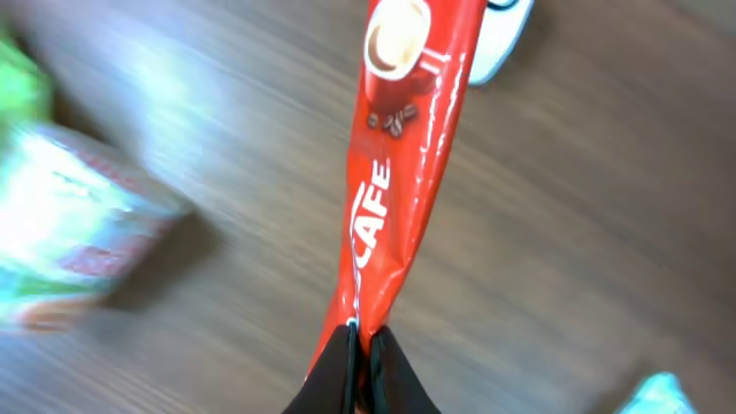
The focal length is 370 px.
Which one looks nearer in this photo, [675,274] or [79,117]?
[79,117]

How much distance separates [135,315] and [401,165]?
0.27 metres

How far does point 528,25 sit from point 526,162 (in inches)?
5.20

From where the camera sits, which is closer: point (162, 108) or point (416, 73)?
point (416, 73)

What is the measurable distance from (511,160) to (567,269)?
4.06 inches

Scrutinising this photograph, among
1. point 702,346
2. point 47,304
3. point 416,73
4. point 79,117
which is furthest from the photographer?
point 702,346

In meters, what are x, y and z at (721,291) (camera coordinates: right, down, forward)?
(0.312, 0.075, 0.324)

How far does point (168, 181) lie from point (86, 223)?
0.09 meters

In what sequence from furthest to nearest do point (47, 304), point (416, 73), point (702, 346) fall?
point (702, 346) → point (47, 304) → point (416, 73)

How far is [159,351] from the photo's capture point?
0.27m

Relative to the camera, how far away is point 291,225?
0.29 m

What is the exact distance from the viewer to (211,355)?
0.895 feet

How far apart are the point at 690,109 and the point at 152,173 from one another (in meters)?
0.48

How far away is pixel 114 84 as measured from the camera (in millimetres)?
296

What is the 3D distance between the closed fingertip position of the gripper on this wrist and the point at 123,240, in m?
0.19

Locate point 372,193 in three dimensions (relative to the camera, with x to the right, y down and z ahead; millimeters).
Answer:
(2, -3, 96)

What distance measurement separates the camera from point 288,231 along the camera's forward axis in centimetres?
29.2

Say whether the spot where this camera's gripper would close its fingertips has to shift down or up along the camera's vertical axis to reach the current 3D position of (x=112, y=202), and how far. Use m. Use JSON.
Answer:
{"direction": "up", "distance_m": 0.036}

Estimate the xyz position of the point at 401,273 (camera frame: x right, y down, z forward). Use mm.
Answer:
(9, 16, 89)

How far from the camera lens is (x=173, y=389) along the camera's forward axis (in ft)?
0.88

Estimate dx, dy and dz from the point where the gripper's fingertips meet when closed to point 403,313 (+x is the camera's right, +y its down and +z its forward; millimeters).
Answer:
(30, 49, 197)

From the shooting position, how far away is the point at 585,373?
30.0cm

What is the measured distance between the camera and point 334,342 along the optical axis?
0.264 feet

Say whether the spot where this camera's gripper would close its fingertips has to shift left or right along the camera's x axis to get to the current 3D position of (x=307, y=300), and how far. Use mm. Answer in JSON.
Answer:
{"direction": "left", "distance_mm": 43}

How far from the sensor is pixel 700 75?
1.167ft

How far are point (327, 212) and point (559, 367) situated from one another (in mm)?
225

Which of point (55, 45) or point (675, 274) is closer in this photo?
point (55, 45)
